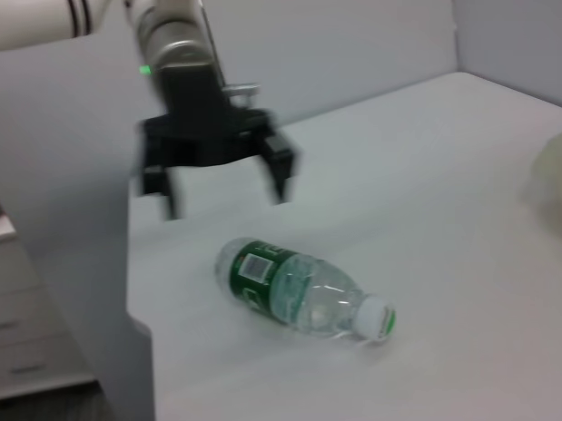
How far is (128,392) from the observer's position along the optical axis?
3.641ft

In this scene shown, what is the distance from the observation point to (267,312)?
0.476m

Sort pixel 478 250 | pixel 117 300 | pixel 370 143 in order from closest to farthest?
pixel 478 250, pixel 370 143, pixel 117 300

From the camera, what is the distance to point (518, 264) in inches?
19.03

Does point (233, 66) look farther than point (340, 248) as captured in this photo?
Yes

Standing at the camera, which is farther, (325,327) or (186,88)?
(325,327)

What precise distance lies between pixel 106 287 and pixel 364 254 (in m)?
0.598

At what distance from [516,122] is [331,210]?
0.952 feet

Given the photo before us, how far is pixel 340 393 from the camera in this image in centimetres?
40.5

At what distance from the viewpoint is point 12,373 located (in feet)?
4.998

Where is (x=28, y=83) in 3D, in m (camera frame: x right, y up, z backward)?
(-0.366, 0.185, -0.809)

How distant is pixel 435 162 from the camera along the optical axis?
686mm

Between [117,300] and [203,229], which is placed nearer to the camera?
[203,229]

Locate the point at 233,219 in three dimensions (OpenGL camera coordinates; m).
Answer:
(-0.059, -0.011, -0.683)

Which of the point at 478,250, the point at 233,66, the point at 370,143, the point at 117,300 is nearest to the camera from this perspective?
the point at 478,250

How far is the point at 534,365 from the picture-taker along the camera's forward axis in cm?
38.6

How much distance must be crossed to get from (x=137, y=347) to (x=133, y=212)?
400 mm

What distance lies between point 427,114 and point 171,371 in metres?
0.553

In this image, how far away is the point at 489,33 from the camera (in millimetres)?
843

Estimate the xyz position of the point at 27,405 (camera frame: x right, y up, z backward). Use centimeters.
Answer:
(-72.0, -55.5, -158.6)

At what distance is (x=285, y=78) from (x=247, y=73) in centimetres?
6.4

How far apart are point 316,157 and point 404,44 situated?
0.290m

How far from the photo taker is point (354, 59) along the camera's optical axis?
36.20 inches
